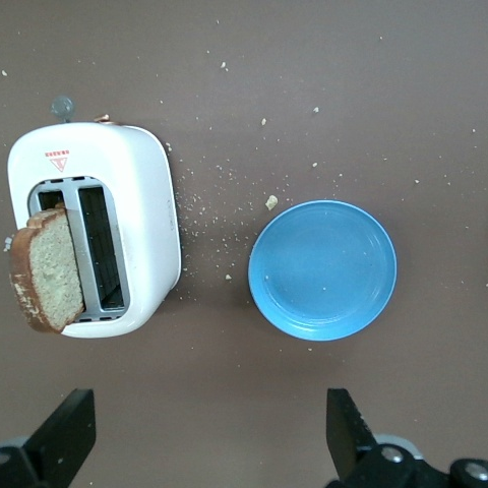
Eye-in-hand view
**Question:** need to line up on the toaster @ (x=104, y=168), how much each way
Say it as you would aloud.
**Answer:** Left by twelve centimetres, up by twelve centimetres

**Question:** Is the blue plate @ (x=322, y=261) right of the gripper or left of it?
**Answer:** Right

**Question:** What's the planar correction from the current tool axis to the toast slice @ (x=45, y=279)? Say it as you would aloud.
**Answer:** Left by sixteen centimetres, up by two centimetres

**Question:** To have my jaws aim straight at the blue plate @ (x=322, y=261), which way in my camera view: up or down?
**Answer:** Up

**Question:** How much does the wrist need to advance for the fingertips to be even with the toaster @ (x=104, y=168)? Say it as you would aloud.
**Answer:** Twenty-two centimetres

